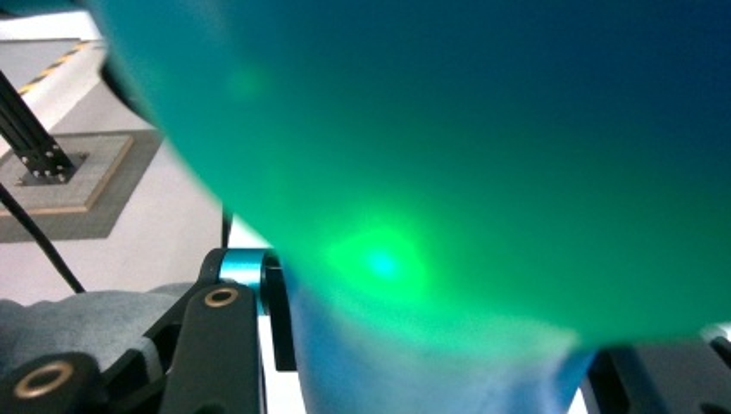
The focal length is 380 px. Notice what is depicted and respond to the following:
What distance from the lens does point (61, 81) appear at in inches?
75.45

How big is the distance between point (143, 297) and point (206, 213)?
92.9cm

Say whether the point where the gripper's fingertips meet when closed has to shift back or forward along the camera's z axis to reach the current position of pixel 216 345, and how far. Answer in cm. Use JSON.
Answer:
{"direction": "back", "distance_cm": 4.9}

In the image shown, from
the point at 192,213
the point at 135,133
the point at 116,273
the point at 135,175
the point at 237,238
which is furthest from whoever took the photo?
the point at 135,133

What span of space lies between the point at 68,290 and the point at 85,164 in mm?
595

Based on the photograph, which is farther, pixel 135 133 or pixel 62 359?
pixel 135 133

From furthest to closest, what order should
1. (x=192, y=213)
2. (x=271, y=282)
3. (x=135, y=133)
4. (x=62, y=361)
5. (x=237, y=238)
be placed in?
1. (x=135, y=133)
2. (x=192, y=213)
3. (x=237, y=238)
4. (x=271, y=282)
5. (x=62, y=361)

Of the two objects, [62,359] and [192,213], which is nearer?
[62,359]

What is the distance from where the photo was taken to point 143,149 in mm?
1483

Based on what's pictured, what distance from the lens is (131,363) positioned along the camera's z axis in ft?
0.217

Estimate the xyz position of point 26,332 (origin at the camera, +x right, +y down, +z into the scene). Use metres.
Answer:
(-0.266, 0.099, 0.292)

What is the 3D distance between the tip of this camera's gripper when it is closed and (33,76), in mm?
2626

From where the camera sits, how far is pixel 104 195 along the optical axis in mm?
1291

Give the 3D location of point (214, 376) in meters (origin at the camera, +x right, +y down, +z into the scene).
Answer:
(-0.023, 0.026, 0.057)

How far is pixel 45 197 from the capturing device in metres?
1.279

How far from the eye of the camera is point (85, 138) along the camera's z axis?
1.530m

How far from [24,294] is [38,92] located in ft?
4.380

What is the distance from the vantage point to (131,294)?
13.51 inches

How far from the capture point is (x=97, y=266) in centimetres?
106.8

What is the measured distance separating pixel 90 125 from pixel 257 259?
196.5cm

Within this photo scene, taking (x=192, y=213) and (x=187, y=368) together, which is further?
(x=192, y=213)

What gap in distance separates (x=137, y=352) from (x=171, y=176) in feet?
4.763

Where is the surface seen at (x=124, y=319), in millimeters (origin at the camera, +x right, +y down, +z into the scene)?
(-199, 94, 308)

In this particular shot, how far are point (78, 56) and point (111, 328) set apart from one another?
2.554 meters

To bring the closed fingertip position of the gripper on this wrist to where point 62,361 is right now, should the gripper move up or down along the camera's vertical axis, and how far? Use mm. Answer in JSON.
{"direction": "down", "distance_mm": 17}

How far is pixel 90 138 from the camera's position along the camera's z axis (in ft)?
5.011

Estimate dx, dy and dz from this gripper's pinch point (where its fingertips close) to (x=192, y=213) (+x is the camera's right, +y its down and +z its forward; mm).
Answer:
(-569, 16, 1099)
